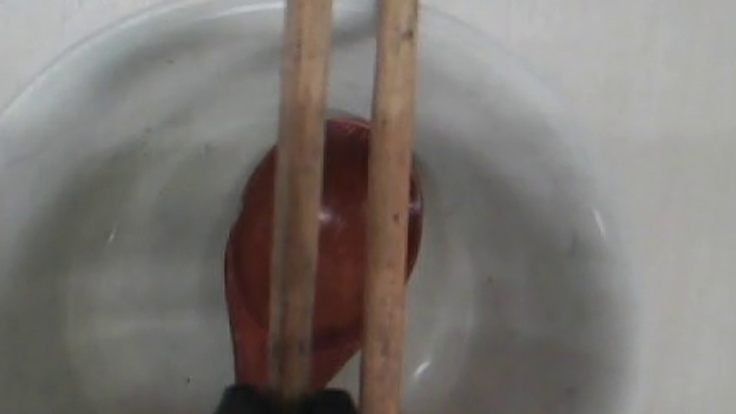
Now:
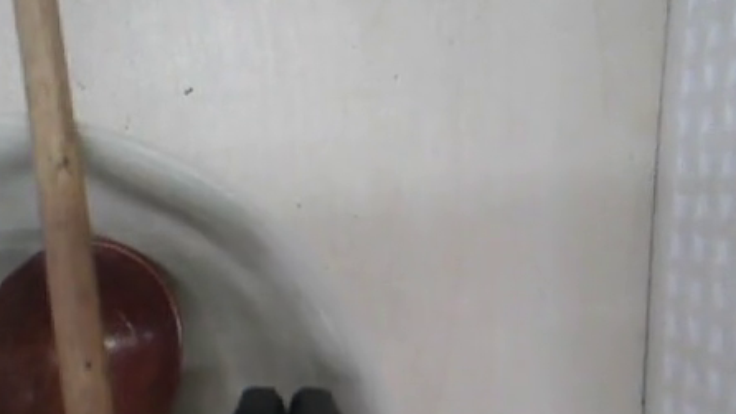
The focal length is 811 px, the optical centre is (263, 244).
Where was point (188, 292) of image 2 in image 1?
[431, 175]
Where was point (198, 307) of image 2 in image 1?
[437, 190]
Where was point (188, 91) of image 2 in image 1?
out of view
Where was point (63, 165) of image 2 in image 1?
[407, 36]
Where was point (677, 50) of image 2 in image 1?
out of view
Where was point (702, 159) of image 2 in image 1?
out of view
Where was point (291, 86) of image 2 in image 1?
out of view
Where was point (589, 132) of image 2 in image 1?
out of view
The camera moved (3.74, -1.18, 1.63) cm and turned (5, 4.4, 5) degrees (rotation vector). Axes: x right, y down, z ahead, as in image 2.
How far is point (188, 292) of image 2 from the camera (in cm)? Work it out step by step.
Match in image 1: (431, 175)
Lens distortion: small
With the camera's turn undone = (431, 175) rotated by (-5, -4.4, -5) degrees = (363, 235)
Shift in x = 363 - 188 = 175 px
Pixels from centre = 363 - 263 = 100 px
Depth = (focal length * move right - pixels from centre * move ahead) / shift = (811 * 3.74 - 100 * 1.63) / 175 = (3033.14 - 163) / 175 = 2870.14 / 175 = 16.4 cm
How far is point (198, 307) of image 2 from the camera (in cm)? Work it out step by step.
Match in image 1: (437, 190)
Lens distortion: small
With the camera's turn undone = (437, 190) rotated by (-5, -4.4, -5) degrees = (370, 249)
Shift in x = 370 - 198 = 172 px
Pixels from centre = 370 - 263 = 107 px
Depth = (focal length * move right - pixels from centre * move ahead) / shift = (811 * 3.74 - 107 * 1.63) / 172 = (3033.14 - 174.41) / 172 = 2858.73 / 172 = 16.6 cm
